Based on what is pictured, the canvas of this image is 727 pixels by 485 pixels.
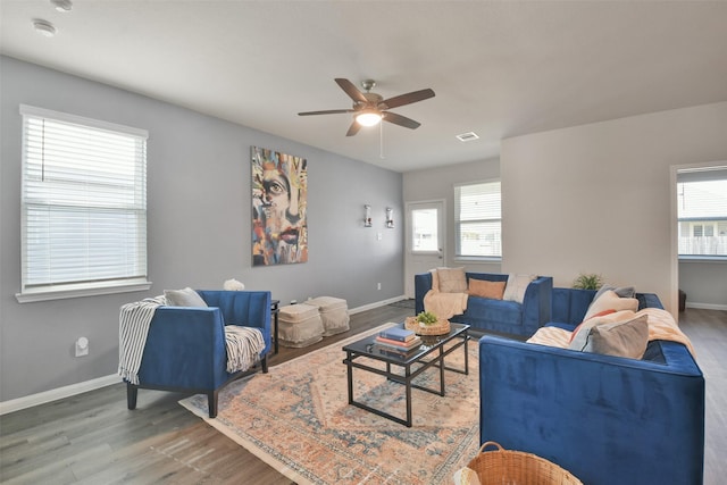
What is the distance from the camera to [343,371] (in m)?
3.11

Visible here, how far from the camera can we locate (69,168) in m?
2.79

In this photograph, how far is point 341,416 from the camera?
2.34 m

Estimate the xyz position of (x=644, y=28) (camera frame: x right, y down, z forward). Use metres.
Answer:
(1.94, -1.47, 2.27)

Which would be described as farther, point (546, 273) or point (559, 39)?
point (546, 273)

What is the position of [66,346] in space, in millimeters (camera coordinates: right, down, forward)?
(-2476, 871, 2746)

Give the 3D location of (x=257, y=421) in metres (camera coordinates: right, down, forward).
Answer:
(-0.74, 1.24, 2.28)

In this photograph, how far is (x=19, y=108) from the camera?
2543mm

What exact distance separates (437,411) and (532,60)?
282 cm

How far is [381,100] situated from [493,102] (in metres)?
1.46

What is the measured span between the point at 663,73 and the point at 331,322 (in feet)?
13.9

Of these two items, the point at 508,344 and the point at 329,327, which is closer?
the point at 508,344

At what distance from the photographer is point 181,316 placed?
2.32 meters

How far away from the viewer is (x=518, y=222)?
474 cm

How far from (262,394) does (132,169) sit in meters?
2.43

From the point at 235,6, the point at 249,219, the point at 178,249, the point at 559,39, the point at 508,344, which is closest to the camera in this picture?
the point at 508,344

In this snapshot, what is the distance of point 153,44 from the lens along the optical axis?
2.39m

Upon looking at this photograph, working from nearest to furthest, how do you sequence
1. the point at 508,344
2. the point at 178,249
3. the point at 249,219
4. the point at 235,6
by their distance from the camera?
the point at 508,344, the point at 235,6, the point at 178,249, the point at 249,219

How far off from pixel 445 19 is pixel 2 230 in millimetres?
3531

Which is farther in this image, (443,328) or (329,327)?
(329,327)

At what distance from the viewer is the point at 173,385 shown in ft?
7.80

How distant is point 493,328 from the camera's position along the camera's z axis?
3.97 meters

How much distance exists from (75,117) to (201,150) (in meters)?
1.09
